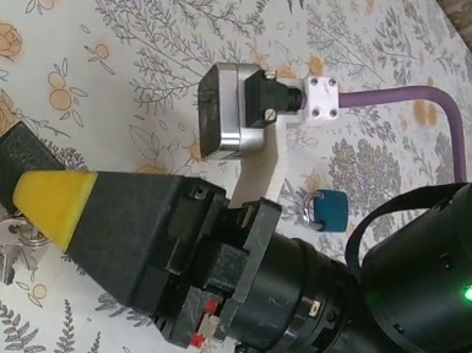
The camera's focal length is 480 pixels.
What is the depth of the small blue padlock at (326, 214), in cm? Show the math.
Physical size ≈ 3.5 cm
Endpoints: (326, 190), (326, 231)
Size in pixels = 231 - 190 = 41 px
Distance from the camera = focal length * physical size / size in pixels = 480 * 3.5 / 41 = 41.0 cm
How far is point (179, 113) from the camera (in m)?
0.314
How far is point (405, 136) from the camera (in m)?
0.556
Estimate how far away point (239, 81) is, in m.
0.216
